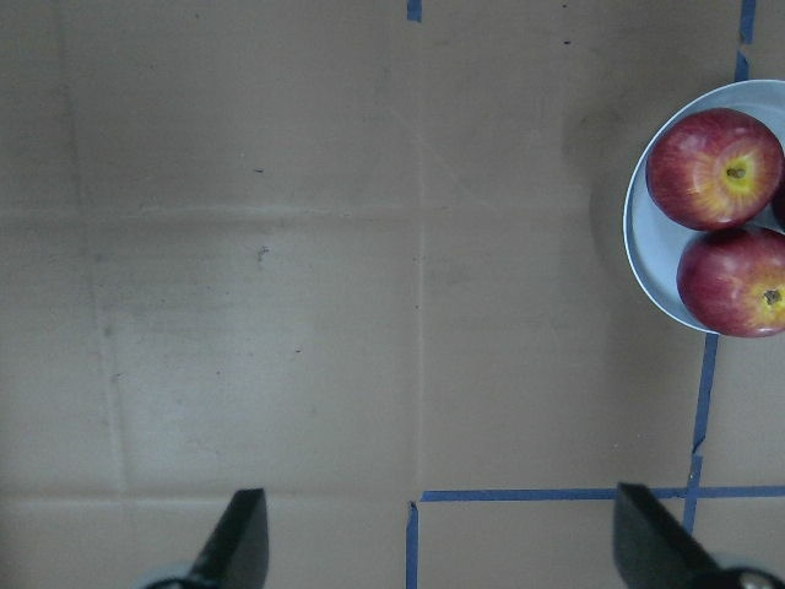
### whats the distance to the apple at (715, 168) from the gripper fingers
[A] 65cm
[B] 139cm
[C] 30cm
[C]

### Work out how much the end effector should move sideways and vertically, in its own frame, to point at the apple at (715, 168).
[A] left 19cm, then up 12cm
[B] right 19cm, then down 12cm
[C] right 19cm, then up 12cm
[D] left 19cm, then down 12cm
[C]

